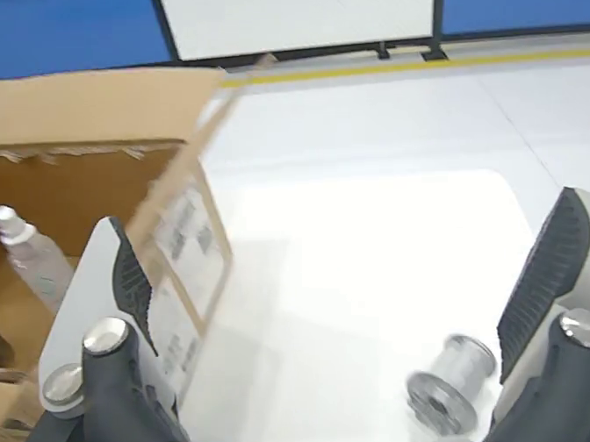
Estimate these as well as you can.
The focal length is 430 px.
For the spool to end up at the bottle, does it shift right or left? Left.
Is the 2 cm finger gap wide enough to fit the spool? No.
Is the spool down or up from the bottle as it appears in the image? Down.
